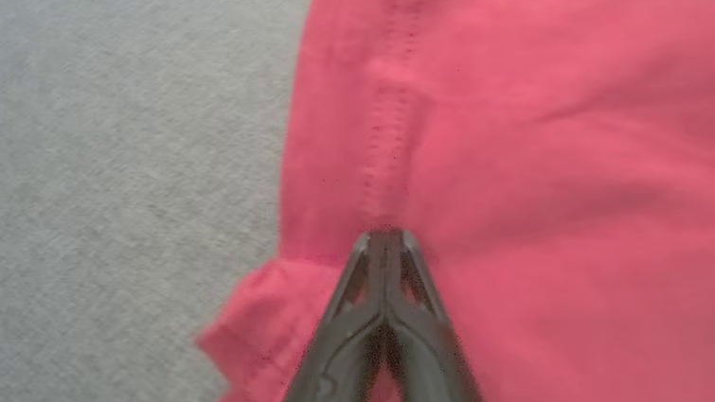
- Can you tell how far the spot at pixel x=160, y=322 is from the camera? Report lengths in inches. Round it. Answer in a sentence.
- The spot at pixel x=160, y=322 lies at roughly 5 in from the camera.
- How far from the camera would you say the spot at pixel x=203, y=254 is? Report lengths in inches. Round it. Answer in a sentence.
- The spot at pixel x=203, y=254 sits 5 in from the camera.
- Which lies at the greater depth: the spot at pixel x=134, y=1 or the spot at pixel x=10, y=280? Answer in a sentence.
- Between the spot at pixel x=134, y=1 and the spot at pixel x=10, y=280, the object deeper in the scene is the spot at pixel x=134, y=1.
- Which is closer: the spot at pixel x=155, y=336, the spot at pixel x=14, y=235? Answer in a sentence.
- For the spot at pixel x=155, y=336 versus the spot at pixel x=14, y=235, closer to the camera is the spot at pixel x=155, y=336.
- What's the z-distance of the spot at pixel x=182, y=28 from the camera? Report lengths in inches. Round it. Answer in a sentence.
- Seen from the camera, the spot at pixel x=182, y=28 lies at a depth of 8 in.
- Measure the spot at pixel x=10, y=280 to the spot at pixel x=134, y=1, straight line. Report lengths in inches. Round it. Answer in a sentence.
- A straight line from the spot at pixel x=10, y=280 to the spot at pixel x=134, y=1 would be 6 in long.
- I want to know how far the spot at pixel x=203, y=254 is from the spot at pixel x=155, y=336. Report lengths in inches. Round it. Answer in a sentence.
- The distance from the spot at pixel x=203, y=254 to the spot at pixel x=155, y=336 is 1 in.
